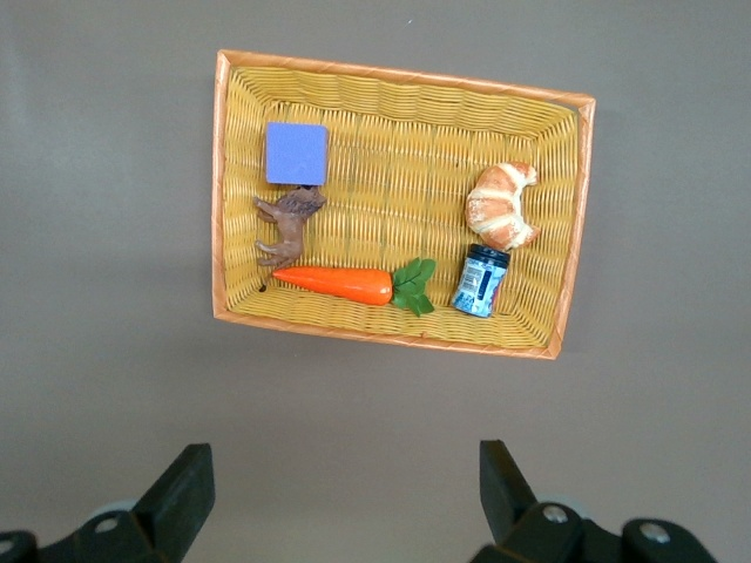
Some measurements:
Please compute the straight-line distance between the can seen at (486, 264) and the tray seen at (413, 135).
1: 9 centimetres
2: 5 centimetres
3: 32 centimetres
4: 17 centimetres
4
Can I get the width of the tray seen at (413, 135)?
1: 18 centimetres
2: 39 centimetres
2
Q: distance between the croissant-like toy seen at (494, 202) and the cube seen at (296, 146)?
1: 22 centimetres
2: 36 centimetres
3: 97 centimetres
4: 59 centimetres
1
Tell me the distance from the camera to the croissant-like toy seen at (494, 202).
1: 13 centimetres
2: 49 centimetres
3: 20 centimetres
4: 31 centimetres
2
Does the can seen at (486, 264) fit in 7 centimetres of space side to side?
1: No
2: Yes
2
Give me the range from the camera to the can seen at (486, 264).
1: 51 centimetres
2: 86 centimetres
1
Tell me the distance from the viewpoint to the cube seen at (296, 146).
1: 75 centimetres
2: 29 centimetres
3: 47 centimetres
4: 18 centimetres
3
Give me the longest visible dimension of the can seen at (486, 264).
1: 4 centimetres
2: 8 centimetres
2
